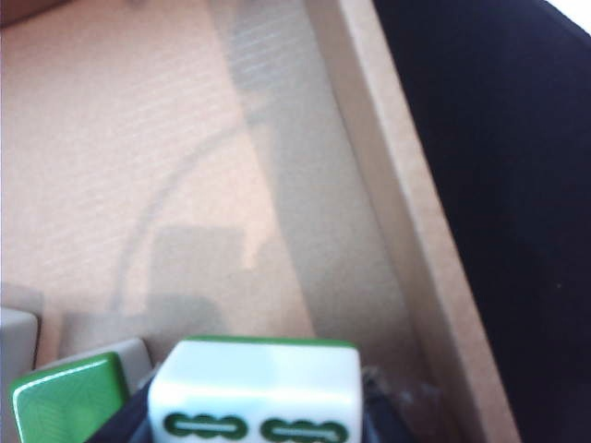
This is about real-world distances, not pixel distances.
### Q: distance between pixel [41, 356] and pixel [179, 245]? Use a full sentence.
The 3D distance between pixel [41, 356] and pixel [179, 245] comes to 0.059 m.

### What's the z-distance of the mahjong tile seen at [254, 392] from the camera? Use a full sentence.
Relative to the camera, the mahjong tile seen at [254, 392] sits at a depth of 0.075 m.

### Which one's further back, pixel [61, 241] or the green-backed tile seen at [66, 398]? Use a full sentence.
Of the pair pixel [61, 241] and the green-backed tile seen at [66, 398], the one farther out is pixel [61, 241].

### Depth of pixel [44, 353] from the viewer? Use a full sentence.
Looking through the camera, pixel [44, 353] is about 0.138 m away.

